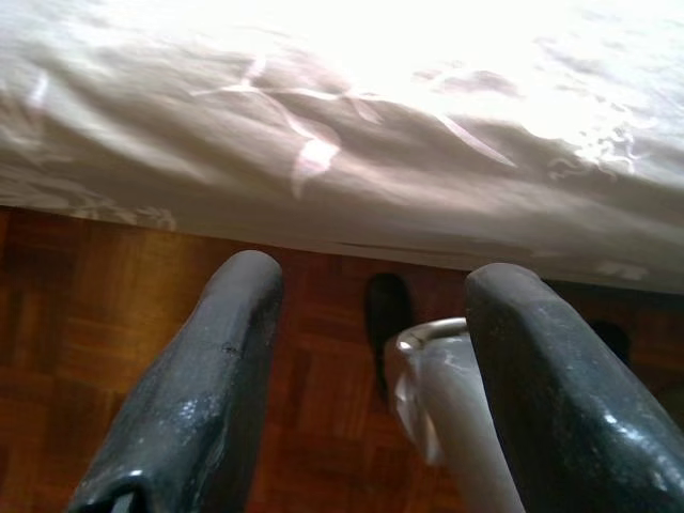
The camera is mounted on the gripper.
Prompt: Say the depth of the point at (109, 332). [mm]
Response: 705

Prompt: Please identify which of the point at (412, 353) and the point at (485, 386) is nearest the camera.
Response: point at (485, 386)

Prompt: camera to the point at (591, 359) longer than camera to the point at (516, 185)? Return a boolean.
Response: false

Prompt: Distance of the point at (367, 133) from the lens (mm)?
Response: 245

